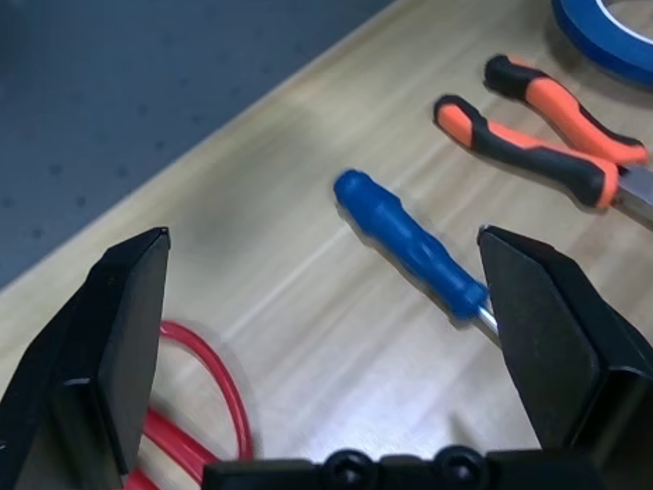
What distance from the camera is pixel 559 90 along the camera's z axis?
29.8 cm

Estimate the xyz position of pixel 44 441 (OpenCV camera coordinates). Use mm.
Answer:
(-38, 26, 73)

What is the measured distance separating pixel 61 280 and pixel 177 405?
8.7cm

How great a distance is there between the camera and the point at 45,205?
249mm

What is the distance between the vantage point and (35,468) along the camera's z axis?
7.0cm

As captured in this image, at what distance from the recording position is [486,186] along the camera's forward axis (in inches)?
11.17

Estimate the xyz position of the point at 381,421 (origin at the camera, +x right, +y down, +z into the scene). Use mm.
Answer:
(22, 71, 222)

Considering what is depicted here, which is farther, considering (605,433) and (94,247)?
(94,247)

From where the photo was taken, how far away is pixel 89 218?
0.896ft

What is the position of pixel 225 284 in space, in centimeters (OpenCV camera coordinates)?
(-4.8, 1.8, 26.0)

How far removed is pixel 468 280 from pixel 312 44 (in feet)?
0.598

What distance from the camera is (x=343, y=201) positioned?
0.892 feet

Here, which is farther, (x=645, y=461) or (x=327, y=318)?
(x=327, y=318)

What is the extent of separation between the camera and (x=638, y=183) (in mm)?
263

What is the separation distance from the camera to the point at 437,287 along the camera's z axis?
242mm

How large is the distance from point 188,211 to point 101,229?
0.045 meters

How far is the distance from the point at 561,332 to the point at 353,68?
278 mm

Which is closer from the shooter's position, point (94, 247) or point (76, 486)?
point (76, 486)

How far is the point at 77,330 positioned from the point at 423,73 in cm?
29.3

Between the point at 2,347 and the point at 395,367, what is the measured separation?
17.3 centimetres

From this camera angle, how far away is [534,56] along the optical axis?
336 millimetres
